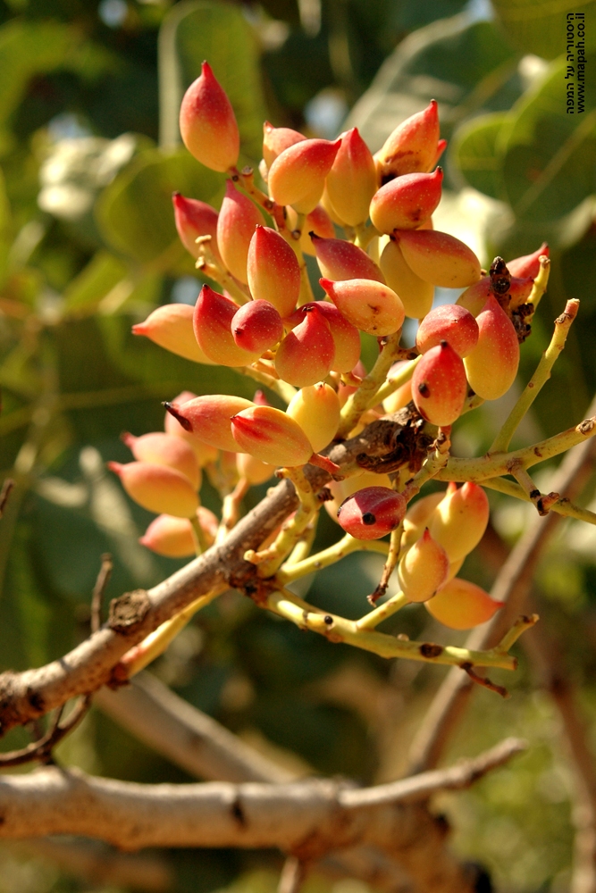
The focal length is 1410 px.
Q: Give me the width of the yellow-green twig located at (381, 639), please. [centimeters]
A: 0.4 centimeters
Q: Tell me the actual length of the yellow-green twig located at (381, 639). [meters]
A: 0.049 meters
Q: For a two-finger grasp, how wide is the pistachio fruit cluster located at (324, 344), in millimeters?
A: 74 millimeters
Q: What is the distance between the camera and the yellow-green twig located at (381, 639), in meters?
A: 0.263 meters
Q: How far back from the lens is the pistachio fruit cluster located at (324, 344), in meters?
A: 0.254 meters
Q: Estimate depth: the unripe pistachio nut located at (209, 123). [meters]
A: 0.293 meters
